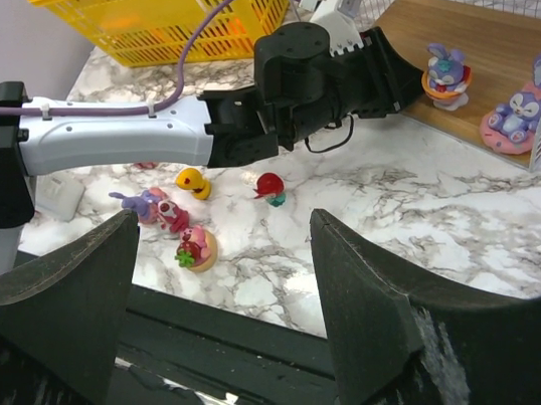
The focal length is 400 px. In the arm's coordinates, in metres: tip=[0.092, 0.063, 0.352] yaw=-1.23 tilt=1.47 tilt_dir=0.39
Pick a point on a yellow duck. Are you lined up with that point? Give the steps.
Yellow duck: pixel (190, 179)
Spot straight below the gripper: (383, 347)
Error right in the picture ≈ -0.216 m
Error up in the picture ≈ 0.235 m
Picture right, in the arm's axes = (cos(yaw), sin(yaw)) = (cos(-1.23), sin(-1.23)) = (0.334, -0.942)
Picture up, in the arm's axes = (-sin(yaw), cos(yaw)) = (0.942, 0.334)
Move = error right * picture right + error up * picture up = -0.216 * (0.334, -0.942) + 0.235 * (0.942, 0.334) = (0.149, 0.282) m
New position = tip + move = (0.092, 0.063) + (0.149, 0.282) = (0.241, 0.345) m
Distance to move = sqrt(0.149^2 + 0.282^2) = 0.319 m
Lined up (within 0.02 m)? 0.319 >= 0.02, so no
